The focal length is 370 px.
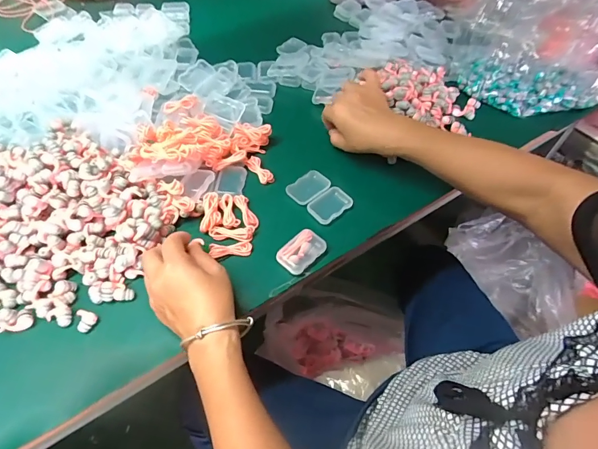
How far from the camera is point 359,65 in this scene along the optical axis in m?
0.614

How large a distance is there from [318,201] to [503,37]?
0.492m

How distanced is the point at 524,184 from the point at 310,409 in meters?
0.371

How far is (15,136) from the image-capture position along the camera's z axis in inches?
19.80

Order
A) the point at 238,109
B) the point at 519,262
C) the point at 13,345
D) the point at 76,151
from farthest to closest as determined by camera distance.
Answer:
the point at 519,262
the point at 238,109
the point at 76,151
the point at 13,345

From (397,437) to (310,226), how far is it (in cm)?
24.1

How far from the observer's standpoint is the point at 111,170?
464 millimetres

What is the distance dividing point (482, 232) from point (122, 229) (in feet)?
2.604

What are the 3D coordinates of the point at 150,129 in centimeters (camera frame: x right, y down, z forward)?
(-19.6, -12.6, 49.3)

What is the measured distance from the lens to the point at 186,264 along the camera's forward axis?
34.8 centimetres

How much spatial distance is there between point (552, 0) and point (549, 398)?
0.689 m

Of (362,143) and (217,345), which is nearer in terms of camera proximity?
(217,345)

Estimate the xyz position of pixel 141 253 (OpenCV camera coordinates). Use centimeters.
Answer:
(-17.2, 3.1, 41.0)

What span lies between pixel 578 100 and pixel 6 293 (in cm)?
82.4

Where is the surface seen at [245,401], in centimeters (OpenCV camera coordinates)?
(-4.5, 14.9, 31.4)

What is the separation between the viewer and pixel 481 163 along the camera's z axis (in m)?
0.432

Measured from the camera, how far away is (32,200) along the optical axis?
408mm

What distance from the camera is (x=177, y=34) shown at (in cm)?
70.1

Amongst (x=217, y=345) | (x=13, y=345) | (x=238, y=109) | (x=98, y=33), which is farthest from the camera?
(x=98, y=33)

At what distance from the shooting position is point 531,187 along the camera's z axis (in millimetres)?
408

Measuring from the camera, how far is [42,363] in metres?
0.359

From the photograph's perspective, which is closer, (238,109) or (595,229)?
(595,229)
